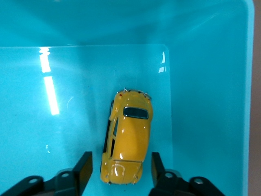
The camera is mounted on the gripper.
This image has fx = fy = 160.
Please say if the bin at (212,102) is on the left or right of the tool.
right
